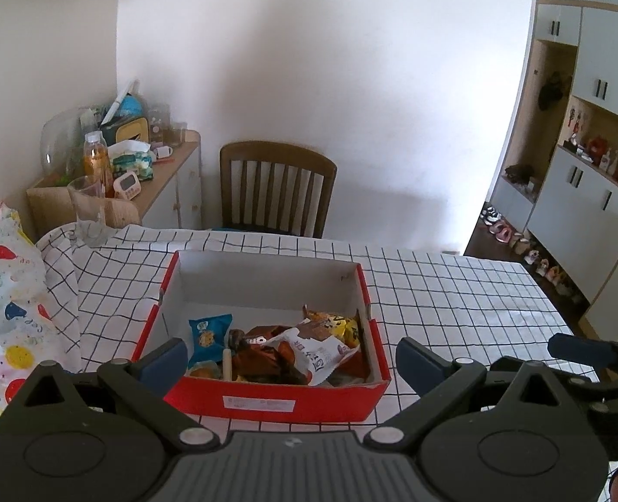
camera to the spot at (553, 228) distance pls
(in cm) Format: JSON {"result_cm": 201.3}
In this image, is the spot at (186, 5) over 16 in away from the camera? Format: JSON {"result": true}
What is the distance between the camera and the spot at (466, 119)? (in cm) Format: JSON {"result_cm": 112.8}
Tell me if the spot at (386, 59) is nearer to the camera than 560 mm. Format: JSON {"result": false}
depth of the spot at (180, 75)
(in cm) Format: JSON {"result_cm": 98.9}
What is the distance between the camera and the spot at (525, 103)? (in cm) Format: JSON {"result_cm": 229.9}
